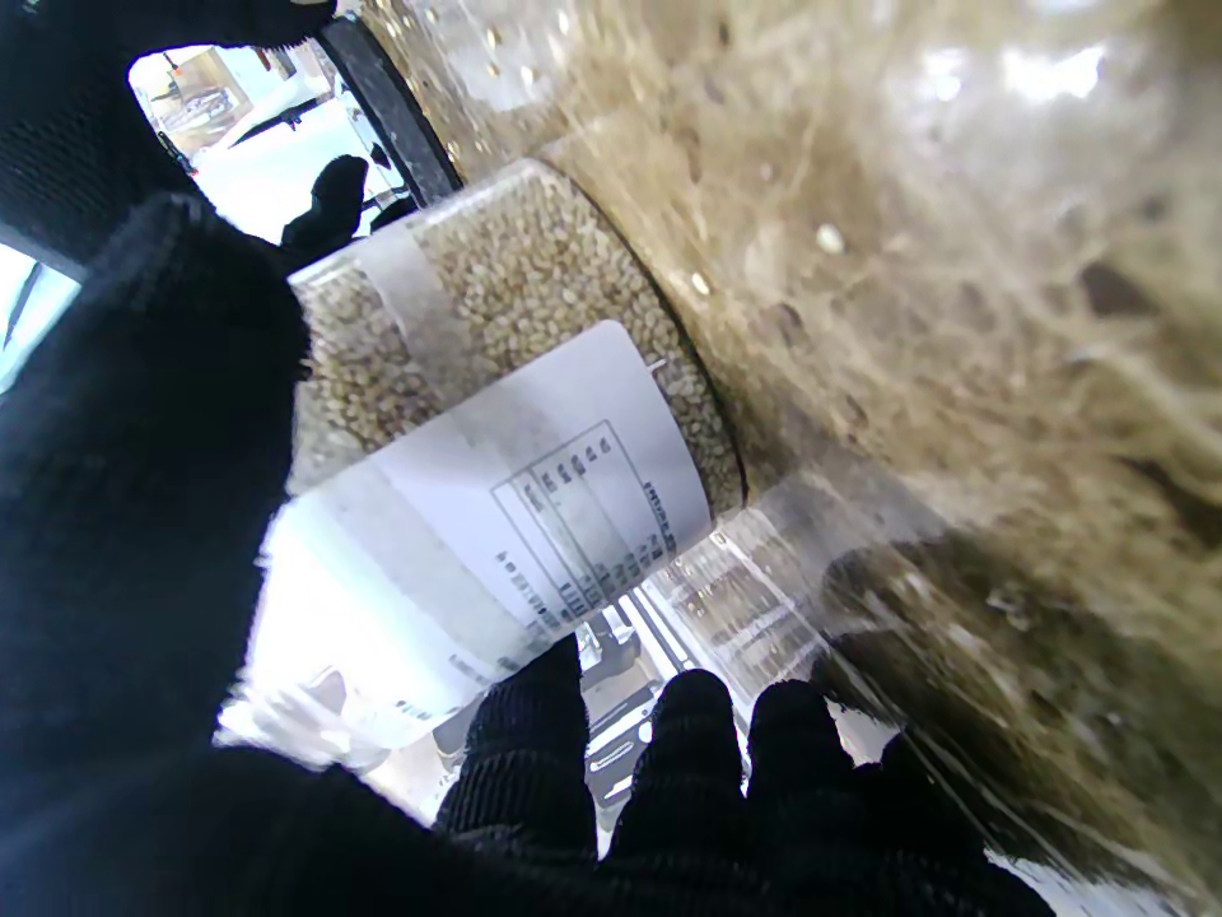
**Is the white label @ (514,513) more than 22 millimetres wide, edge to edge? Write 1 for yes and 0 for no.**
1

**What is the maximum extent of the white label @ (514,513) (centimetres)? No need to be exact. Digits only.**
6

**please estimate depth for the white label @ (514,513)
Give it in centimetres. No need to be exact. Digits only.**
10

